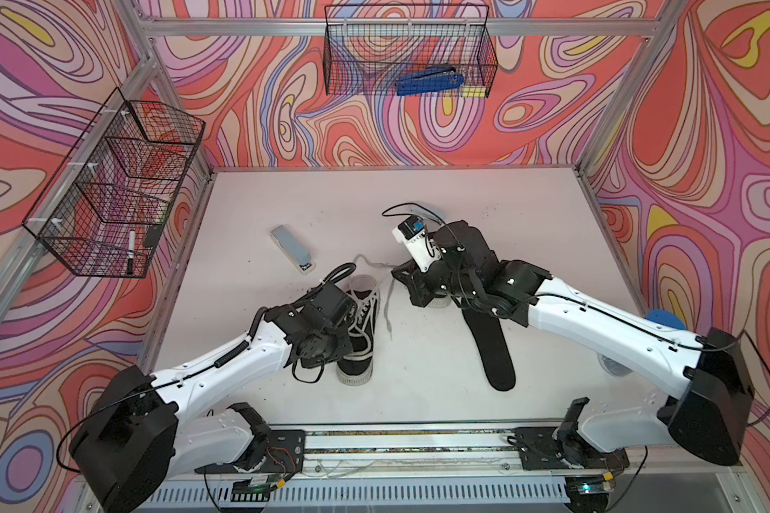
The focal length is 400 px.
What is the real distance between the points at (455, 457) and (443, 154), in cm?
80.1
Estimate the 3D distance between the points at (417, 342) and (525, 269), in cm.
40.7
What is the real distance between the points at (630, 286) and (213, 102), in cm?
121.0
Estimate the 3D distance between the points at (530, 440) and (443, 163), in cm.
77.5
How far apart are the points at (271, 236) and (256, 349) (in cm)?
52.3
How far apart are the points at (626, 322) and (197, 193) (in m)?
1.15
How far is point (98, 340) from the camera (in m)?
0.80
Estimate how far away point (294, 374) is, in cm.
68.2
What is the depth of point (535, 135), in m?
1.19
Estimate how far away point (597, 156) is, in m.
1.20
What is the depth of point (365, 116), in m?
1.13
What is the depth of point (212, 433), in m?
0.56
